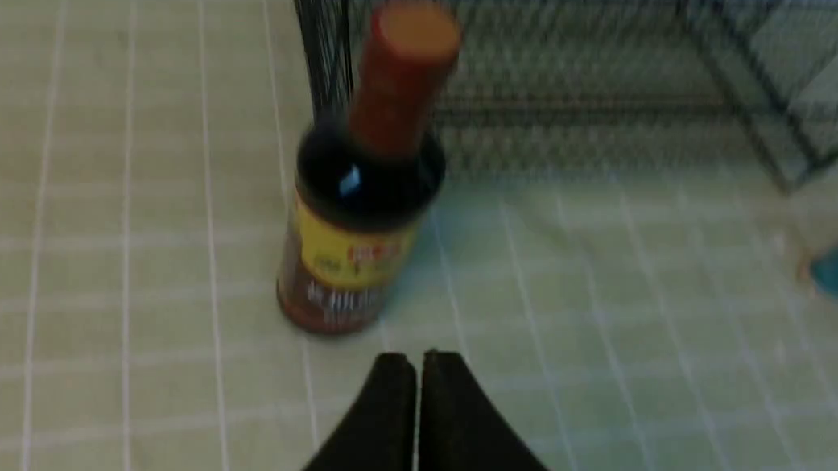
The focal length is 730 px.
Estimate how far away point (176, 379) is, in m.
0.400
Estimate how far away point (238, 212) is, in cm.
46.5
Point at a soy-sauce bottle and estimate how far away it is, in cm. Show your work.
Pixel: (370, 155)
Opposite edges: (305, 135), (435, 197)
Apparent size = √((435 - 305)² + (197 - 135)²) = 144 px
Physical size ≈ 6.0 cm
Depth = focal length · physical size / apparent size = 730 · 6.0 / 144 = 30.4 cm
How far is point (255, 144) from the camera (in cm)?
49.8
